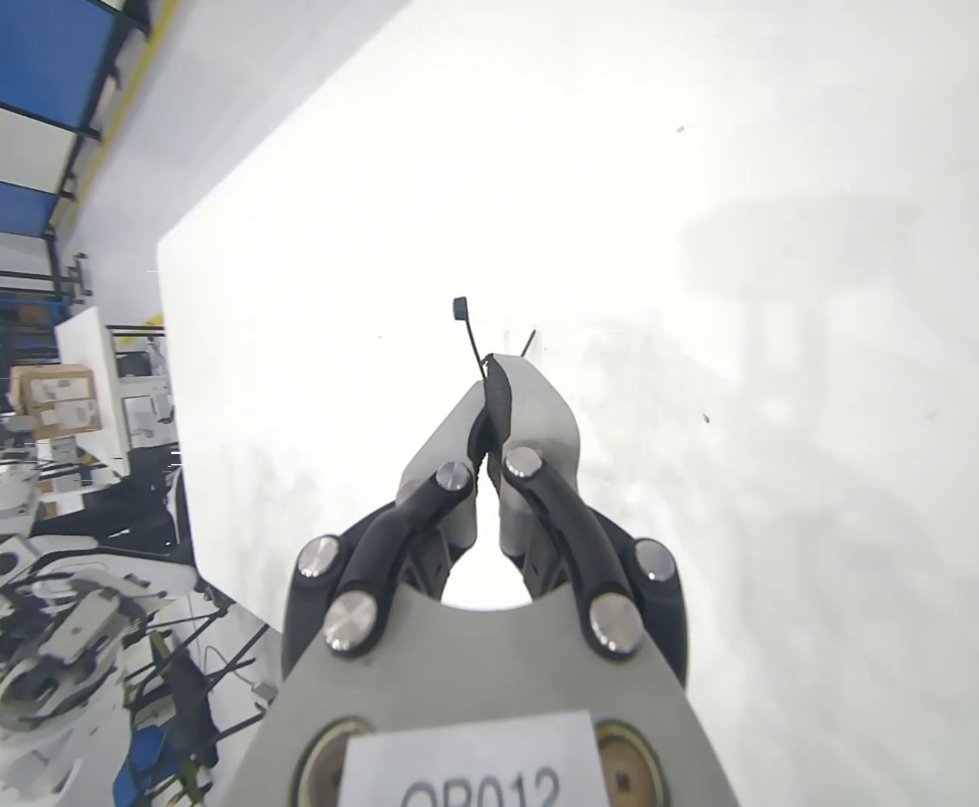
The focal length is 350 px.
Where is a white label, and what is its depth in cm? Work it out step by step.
Pixel: (541, 760)
Opposite edges: (345, 759), (598, 759)
Apparent size = 598 - 345 = 253 px
True size ~ 3.3 cm
Distance from the camera = focal length * true size / apparent size = 350 * 3.3 / 253 = 4.6 cm
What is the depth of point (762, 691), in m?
0.166
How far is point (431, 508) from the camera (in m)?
0.078
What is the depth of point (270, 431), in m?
0.411
